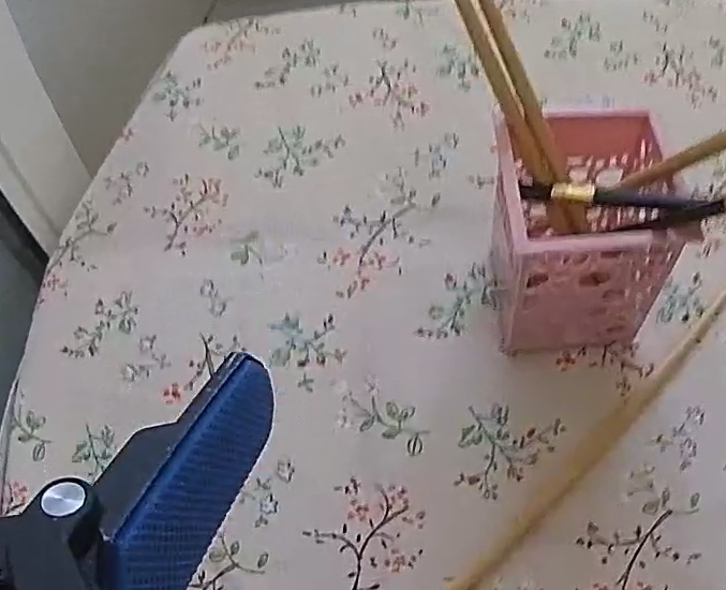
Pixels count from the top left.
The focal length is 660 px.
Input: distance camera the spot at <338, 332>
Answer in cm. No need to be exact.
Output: Depth: 34 centimeters.
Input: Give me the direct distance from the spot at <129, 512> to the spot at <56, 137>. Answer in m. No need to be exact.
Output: I'd say 0.39 meters.
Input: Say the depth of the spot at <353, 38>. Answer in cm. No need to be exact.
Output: Looks like 44 centimeters.
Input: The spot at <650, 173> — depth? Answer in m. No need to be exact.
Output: About 0.25 meters from the camera.
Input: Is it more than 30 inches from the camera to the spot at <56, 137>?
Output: no
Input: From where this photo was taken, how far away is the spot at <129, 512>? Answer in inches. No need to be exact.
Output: I'd estimate 3 inches.
